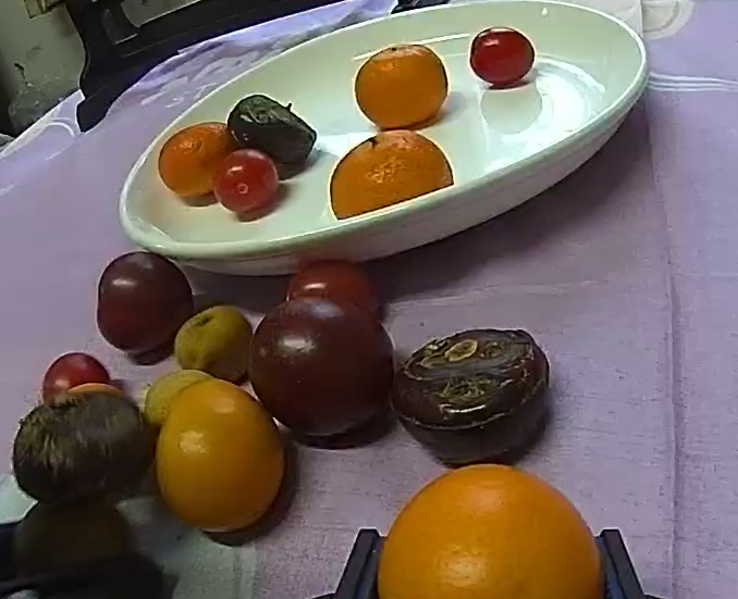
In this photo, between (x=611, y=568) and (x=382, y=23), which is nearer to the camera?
(x=611, y=568)

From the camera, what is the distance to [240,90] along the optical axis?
39.9 centimetres

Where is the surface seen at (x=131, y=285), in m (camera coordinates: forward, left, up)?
(0.245, 0.091, 0.007)

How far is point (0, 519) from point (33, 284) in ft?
0.584

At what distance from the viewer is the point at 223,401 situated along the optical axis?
0.178m

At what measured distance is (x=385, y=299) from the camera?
238 mm

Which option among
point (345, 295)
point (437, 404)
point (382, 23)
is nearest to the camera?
point (437, 404)

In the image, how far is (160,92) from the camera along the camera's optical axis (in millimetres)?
563

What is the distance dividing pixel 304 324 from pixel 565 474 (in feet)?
0.263

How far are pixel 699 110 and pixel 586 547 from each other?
0.779ft

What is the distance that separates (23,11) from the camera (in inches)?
56.03

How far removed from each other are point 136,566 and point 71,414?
43mm

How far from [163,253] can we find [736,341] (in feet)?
0.659

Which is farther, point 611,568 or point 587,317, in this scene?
point 587,317

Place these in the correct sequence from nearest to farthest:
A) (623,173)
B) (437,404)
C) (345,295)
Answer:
(437,404) → (345,295) → (623,173)

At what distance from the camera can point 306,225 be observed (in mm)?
283

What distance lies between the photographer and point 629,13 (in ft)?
1.178

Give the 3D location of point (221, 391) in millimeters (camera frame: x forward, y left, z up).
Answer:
(180, 41, -24)

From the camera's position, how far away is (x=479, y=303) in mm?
219

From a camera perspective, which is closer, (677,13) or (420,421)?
(420,421)

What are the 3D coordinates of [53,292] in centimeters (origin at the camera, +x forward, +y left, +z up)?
(34.5, 17.7, 0.8)

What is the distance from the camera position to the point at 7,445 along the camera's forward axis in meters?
0.258

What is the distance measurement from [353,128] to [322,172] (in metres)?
0.042
